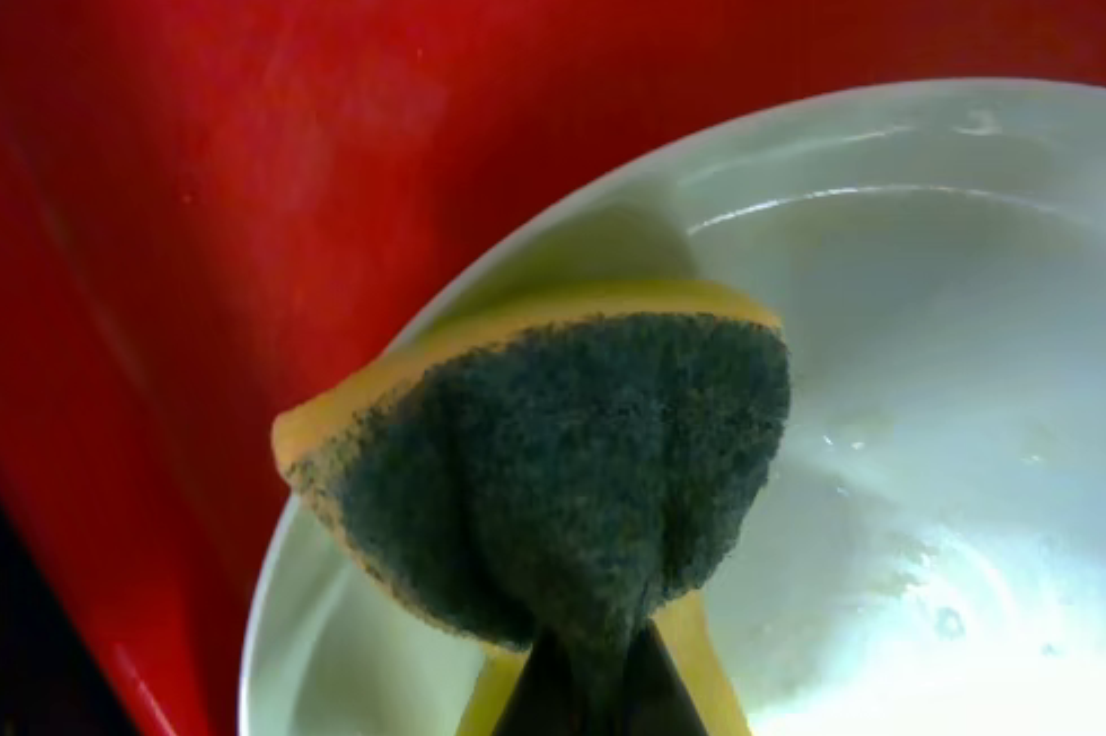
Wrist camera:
[request] Were the red tray near (206, 172) exchanged with an item placed at the very middle of the picture, in which direction, left or right, would the item be carried?
(A) right (B) left
[reply] B
[request] Dragging the red tray near (206, 172) to the right in the image: away from the centre or toward the centre?
(A) away from the centre (B) toward the centre
[reply] B
